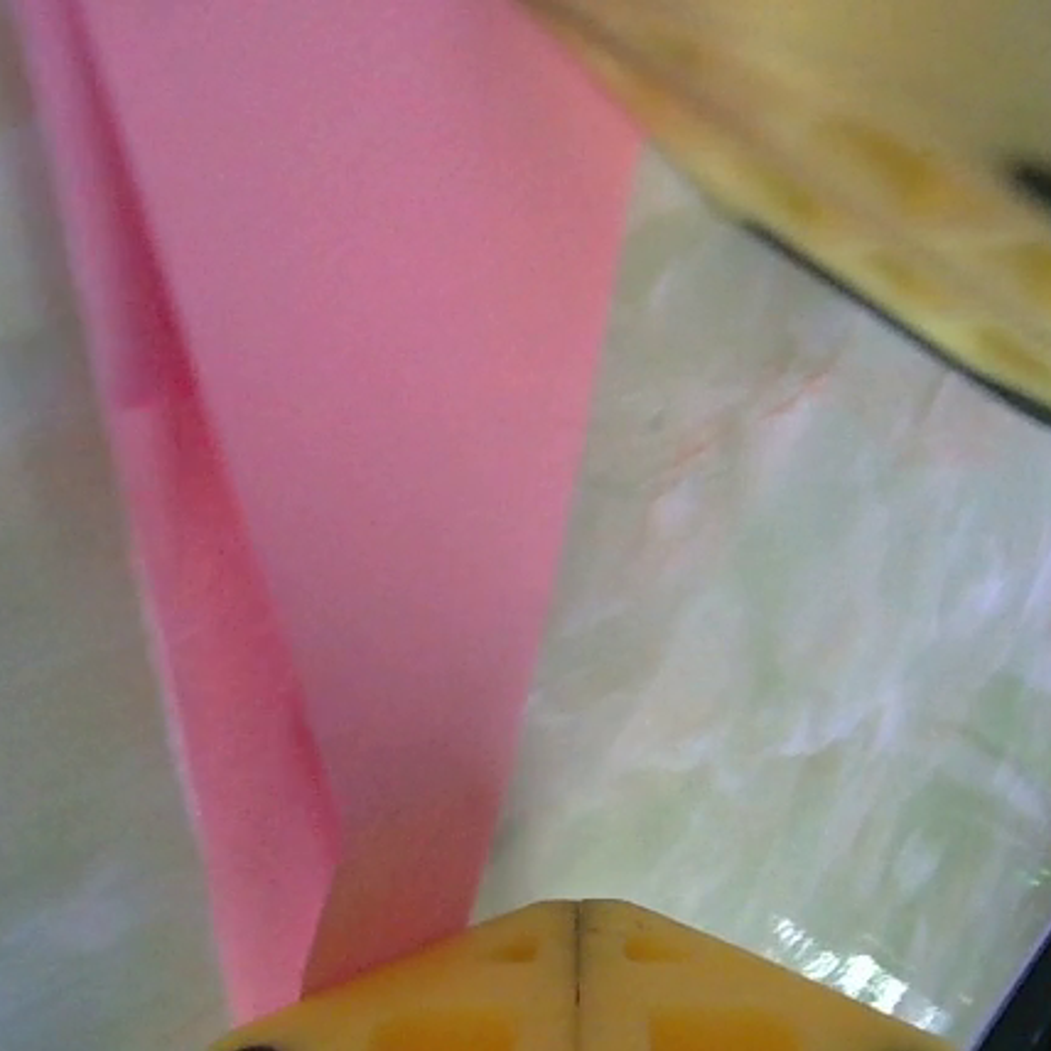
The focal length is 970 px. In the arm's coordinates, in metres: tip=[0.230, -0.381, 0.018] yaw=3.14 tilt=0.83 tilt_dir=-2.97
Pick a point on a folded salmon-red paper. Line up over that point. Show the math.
Folded salmon-red paper: pixel (399, 369)
Where the gripper would land: (544, 868)
Error right in the picture ≈ -0.016 m
Error up in the picture ≈ 0.053 m
Picture right, in the arm's axes = (cos(yaw), sin(yaw)) = (cos(3.14), sin(3.14)) = (-1.000, 0.002)
Picture up, in the arm's axes = (-sin(yaw), cos(yaw)) = (-0.002, -1.000)
Move = error right × picture right + error up × picture up = -0.016 × (-1.000, 0.002) + 0.053 × (-0.002, -1.000) = (0.016, -0.053) m
Target = tip + move = (0.230, -0.381) + (0.016, -0.053) = (0.246, -0.434) m
Length of the move = √(0.016² + (-0.053)²) = 0.055 m
Lined up to begin with (within 0.02 m)? 0.055 ≥ 0.02, so no
